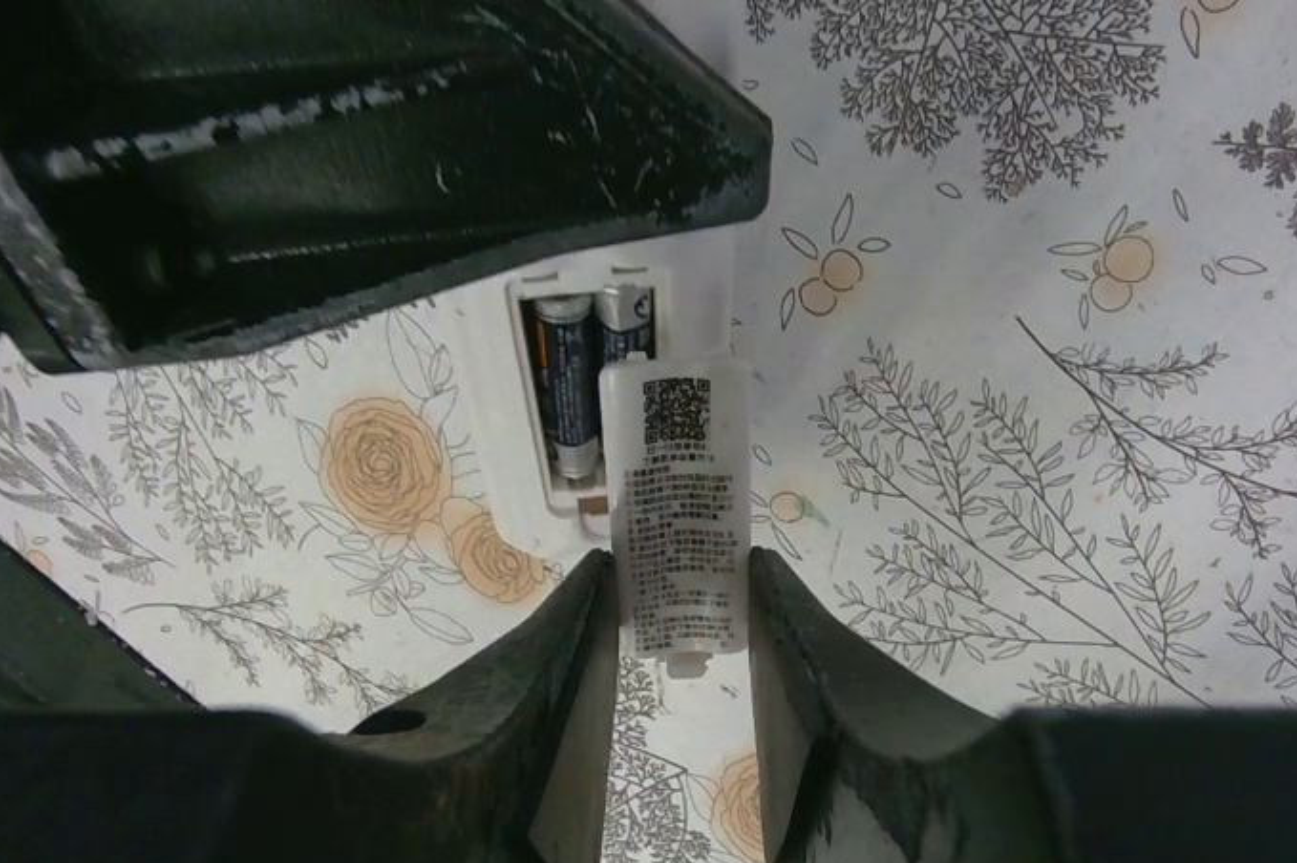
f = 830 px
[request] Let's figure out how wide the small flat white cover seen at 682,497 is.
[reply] 2.4 centimeters
